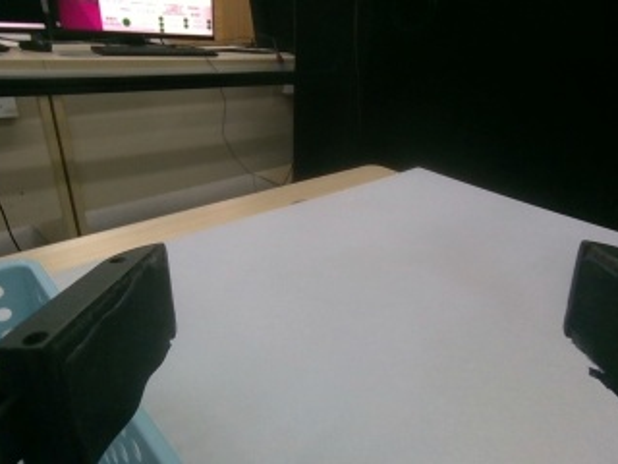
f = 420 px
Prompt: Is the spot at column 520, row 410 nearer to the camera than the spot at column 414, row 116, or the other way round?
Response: the spot at column 520, row 410

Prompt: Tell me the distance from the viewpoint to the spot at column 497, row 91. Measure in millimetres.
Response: 1081 mm

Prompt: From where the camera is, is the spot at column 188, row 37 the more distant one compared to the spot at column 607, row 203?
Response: yes

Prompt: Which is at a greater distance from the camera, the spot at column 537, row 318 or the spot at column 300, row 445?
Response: the spot at column 537, row 318

